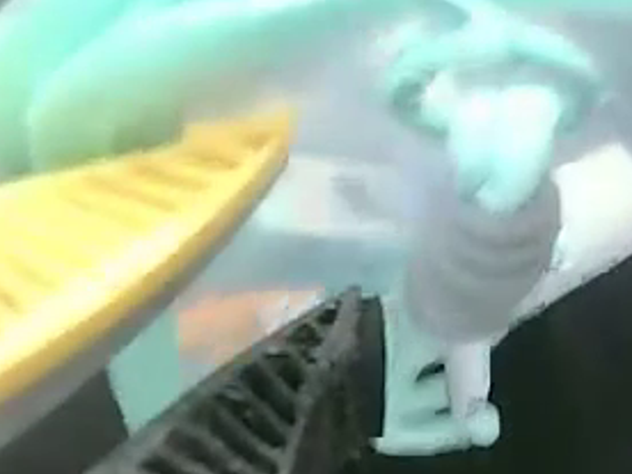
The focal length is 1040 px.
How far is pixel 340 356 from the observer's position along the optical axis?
4.76 inches

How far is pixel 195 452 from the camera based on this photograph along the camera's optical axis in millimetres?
106

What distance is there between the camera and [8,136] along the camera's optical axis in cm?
14.5

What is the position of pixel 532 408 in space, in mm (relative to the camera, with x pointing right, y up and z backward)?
(65, -52, -309)

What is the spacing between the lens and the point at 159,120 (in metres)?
0.143

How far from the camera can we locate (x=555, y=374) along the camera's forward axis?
31.2 cm

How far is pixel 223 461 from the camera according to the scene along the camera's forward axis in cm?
10.5

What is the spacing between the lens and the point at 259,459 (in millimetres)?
105

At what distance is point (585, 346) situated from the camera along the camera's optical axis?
1.031ft

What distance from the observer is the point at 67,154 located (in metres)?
0.146
